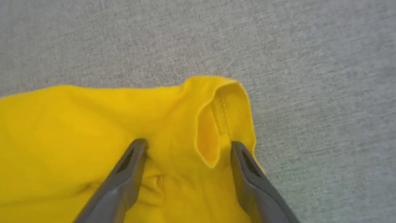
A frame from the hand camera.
| the spot at (59, 200) depth estimate (millimeters) | 101 |
| camera range to the curled hem @ (220, 116) (millimeters) | 101 |
| 3D distance between the curled hem @ (220, 116) and the spot at (121, 128) (millimeters) | 49 |
